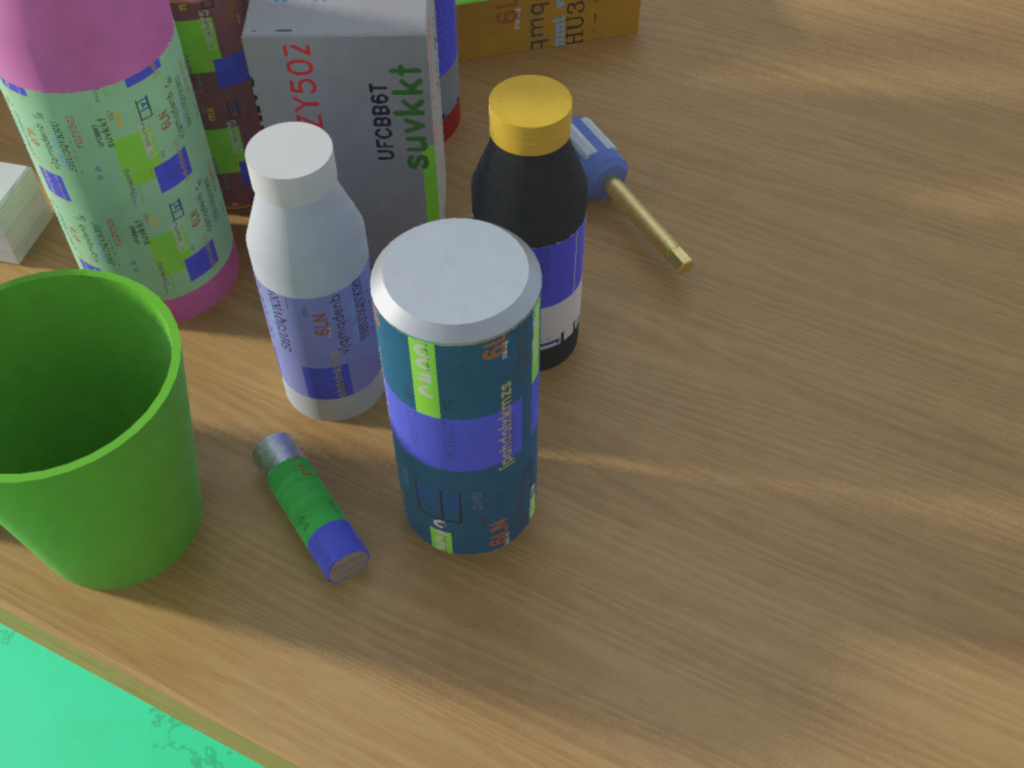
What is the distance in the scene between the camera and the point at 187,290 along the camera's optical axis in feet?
1.63

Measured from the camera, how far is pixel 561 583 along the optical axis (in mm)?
426

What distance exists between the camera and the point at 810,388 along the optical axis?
1.588 feet

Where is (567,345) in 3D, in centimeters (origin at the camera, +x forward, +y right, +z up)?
(48.7, 2.4, 1.7)

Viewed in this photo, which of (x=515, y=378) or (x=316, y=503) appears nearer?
(x=515, y=378)

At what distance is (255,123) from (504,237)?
0.21 metres

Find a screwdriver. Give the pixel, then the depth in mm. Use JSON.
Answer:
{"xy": [610, 185], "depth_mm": 539}

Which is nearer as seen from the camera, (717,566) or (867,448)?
(717,566)

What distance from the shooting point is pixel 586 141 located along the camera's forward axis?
54.4 cm

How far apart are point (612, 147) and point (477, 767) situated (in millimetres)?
300

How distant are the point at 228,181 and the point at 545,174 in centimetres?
19.4

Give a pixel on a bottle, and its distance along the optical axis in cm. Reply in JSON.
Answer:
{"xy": [313, 273], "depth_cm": 40.4}

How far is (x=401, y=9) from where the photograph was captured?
0.44 m

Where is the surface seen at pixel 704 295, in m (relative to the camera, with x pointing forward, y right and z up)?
(0.518, 0.089, 0.041)

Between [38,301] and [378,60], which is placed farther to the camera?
[378,60]

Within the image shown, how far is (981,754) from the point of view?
386 mm

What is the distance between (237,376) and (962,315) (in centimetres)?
32.6

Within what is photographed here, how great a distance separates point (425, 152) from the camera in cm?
47.5

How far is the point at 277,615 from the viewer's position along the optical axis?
0.42 meters
